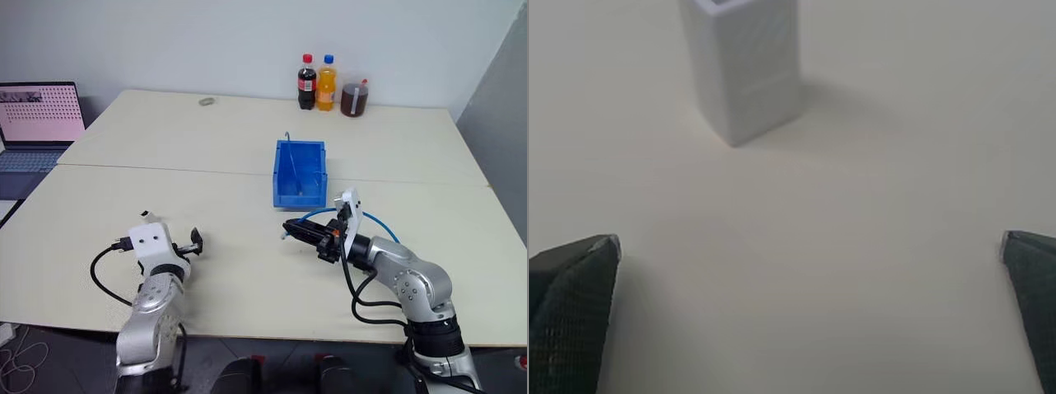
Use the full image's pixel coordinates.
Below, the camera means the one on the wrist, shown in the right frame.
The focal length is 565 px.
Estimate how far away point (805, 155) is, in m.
0.124
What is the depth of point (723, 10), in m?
0.103
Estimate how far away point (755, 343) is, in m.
0.096
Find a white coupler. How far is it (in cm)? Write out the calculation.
Pixel: (743, 66)
Edge pixels: (690, 61), (799, 39)
Size in pixels = √((799 − 690)² + (61 − 39)²) = 111 px
Real size ≈ 2.4 cm
Distance from the camera = focal length × real size / size in pixels = 565 × 2.4 / 111 = 12.2 cm
